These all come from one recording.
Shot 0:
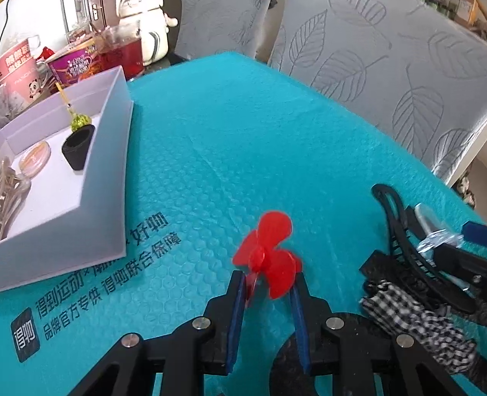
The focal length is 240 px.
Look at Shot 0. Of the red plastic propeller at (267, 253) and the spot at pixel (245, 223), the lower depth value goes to the red plastic propeller at (267, 253).
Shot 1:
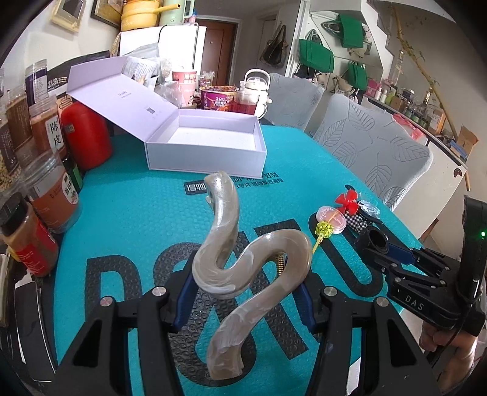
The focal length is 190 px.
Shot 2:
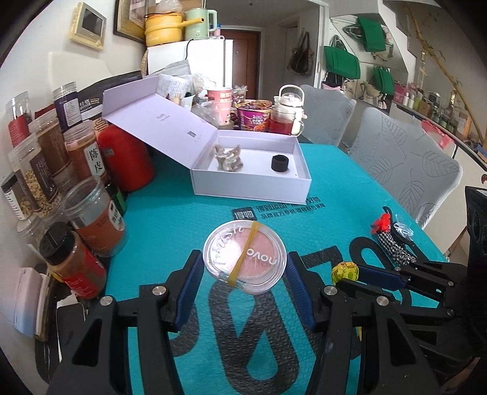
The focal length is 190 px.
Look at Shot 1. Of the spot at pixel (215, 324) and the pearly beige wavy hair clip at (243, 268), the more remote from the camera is the spot at pixel (215, 324).
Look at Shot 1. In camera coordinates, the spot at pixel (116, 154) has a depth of 35.2 centimeters.
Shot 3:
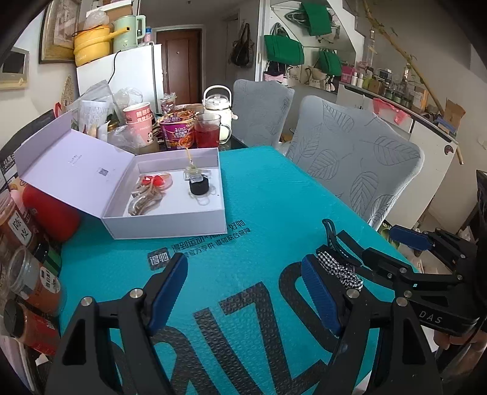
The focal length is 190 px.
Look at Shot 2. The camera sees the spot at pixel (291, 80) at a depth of 227.2 centimeters.
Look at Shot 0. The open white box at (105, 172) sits 14.7 centimeters from the camera.
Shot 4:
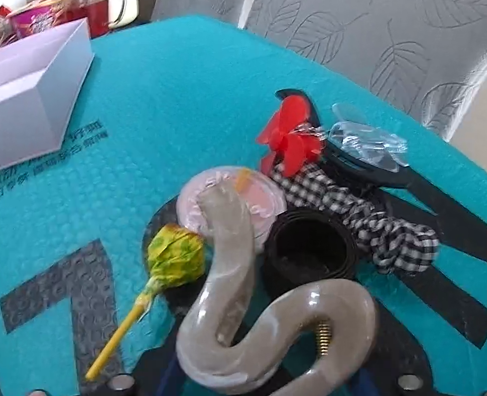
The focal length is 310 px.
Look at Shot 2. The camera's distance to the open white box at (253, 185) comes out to 33.7 centimeters.
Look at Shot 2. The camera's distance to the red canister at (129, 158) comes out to 32.6 centimeters.
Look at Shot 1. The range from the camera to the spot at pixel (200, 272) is 8.4 centimeters.
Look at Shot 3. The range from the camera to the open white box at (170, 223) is 28.8 centimeters.
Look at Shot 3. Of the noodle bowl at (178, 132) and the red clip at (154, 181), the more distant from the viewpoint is the noodle bowl.
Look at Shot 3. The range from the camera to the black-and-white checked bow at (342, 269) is 24.7 centimeters.
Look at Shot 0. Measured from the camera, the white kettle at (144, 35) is 31.0 centimeters away.
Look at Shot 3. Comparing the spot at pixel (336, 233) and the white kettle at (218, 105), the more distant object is the white kettle at (218, 105).
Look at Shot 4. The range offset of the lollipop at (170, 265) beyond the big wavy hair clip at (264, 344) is 3.6 centimeters.
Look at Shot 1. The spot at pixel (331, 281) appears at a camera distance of 20.9 centimeters.
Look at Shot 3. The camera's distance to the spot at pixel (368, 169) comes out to 43.8 centimeters.
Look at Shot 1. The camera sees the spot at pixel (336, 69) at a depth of 171.7 centimeters.
